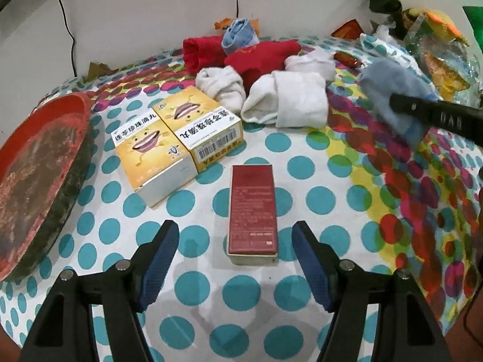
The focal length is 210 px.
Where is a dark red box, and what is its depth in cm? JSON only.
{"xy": [252, 207], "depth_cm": 12.1}
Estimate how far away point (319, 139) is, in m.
0.187
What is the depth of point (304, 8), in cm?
31.6
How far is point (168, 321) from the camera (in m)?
0.105
